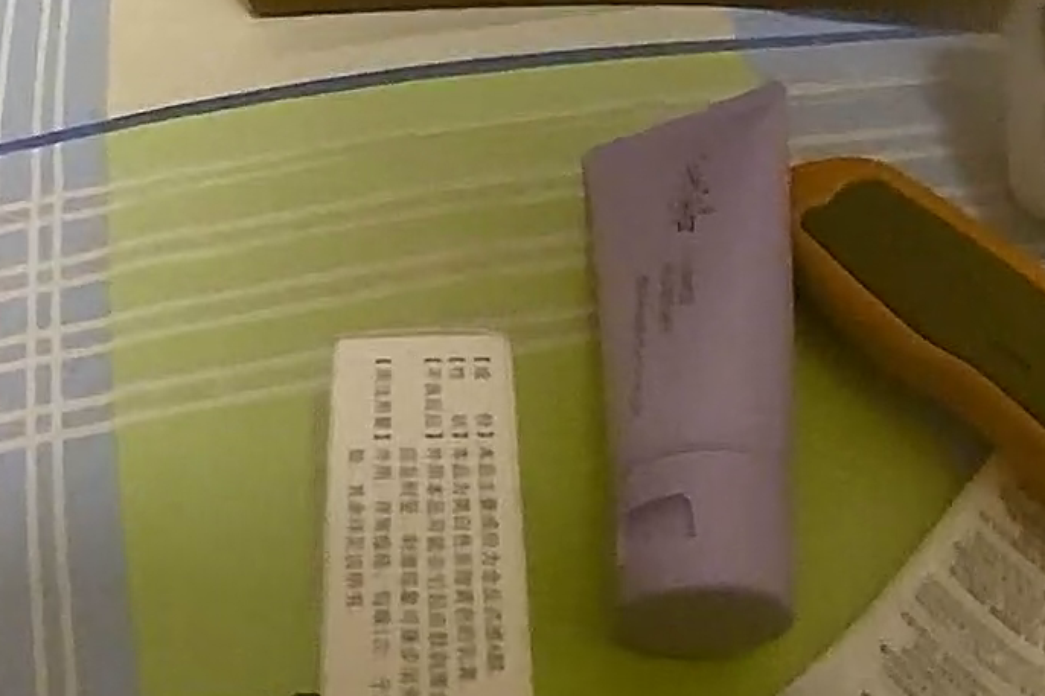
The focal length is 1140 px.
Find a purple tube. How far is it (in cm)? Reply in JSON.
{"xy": [689, 197], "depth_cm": 20.1}
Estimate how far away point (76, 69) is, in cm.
24.4
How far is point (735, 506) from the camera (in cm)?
16.3
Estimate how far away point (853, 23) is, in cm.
24.9
